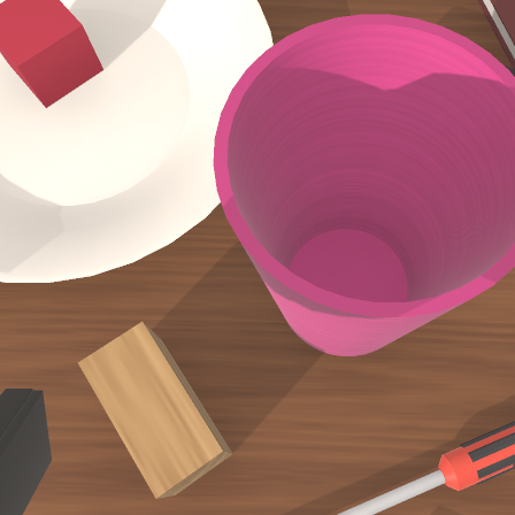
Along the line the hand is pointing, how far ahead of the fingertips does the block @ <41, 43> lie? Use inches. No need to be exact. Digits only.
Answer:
6
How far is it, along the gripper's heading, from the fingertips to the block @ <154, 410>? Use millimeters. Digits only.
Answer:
63
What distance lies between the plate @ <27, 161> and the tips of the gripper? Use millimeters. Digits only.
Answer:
182
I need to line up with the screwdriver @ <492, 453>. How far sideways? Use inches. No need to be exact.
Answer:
3 right
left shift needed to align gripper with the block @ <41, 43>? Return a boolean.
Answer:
true
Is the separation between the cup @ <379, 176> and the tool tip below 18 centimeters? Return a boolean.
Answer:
true
